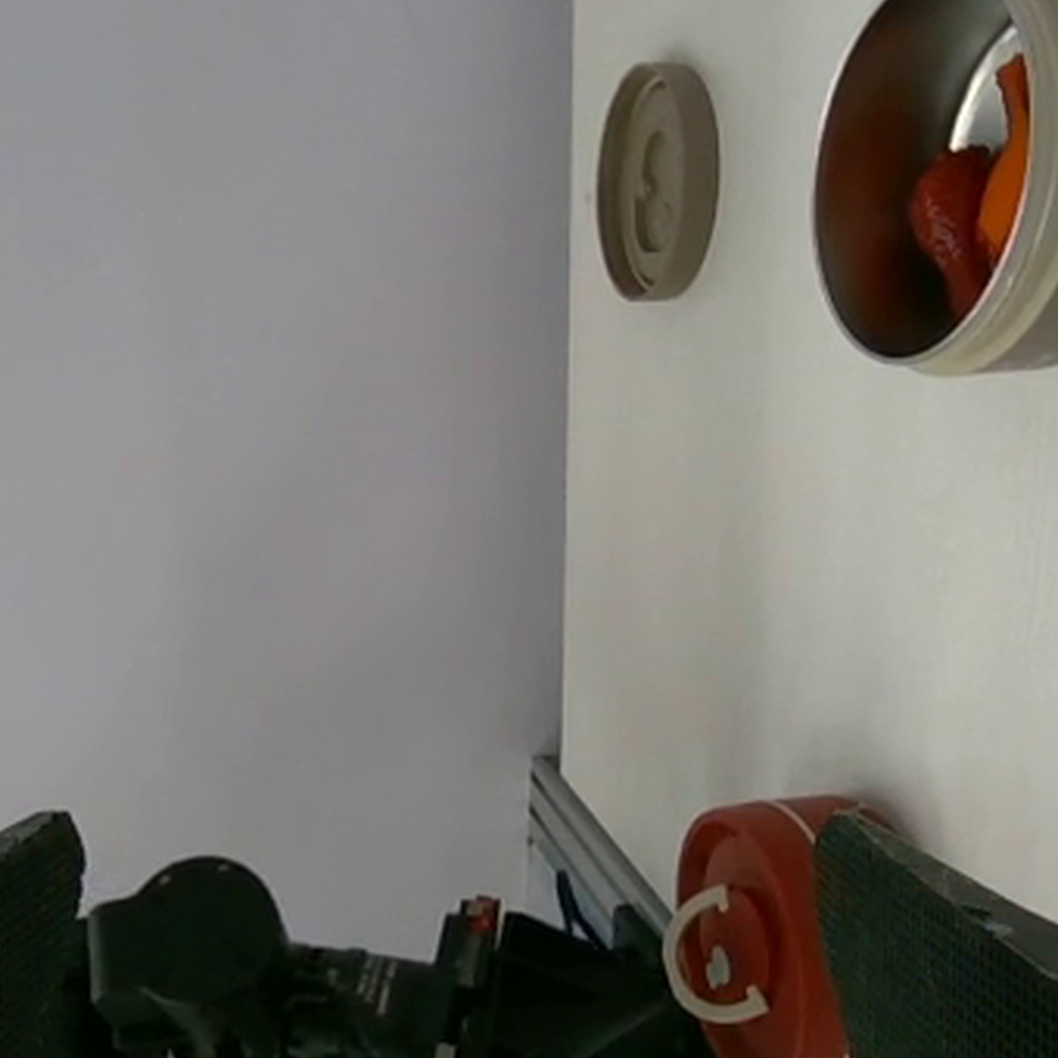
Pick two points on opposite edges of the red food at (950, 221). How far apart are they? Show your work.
Actual size ≈ 4.8 cm
Endpoints: (950, 150), (950, 309)
Size in pixels = 309 − 150 = 159 px
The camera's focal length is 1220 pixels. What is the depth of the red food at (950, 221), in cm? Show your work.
Distance = focal length × actual size ÷ size in pixels = 1220 × 4.8 ÷ 159 = 36.8 cm
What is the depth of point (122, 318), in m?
0.805
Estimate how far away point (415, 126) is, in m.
0.813
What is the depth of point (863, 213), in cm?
40.2
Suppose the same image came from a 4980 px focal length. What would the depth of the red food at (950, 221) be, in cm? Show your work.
Distance = focal length × actual size ÷ size in pixels = 4980 × 4.8 ÷ 159 = 150.3 cm
